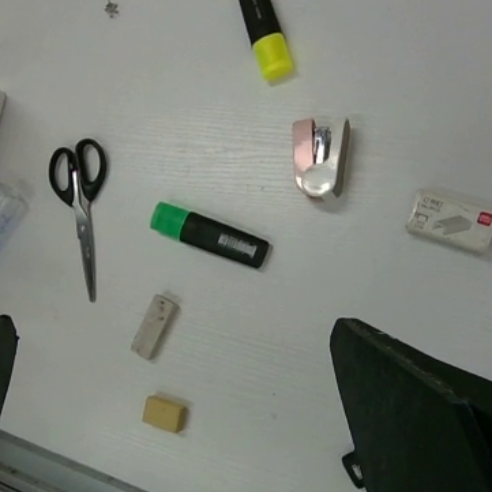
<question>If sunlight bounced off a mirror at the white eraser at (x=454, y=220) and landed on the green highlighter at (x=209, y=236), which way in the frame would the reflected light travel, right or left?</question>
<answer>left</answer>
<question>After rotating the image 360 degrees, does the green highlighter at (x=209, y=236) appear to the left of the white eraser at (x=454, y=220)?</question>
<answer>yes</answer>
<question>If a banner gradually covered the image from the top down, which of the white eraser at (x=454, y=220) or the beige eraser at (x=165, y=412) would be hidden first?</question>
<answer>the white eraser</answer>
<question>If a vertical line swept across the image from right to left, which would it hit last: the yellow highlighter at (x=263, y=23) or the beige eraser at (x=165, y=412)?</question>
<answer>the beige eraser</answer>
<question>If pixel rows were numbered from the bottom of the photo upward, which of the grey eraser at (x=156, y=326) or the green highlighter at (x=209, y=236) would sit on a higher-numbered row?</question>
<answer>the green highlighter</answer>
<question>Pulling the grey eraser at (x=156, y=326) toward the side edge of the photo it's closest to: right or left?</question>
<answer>left</answer>
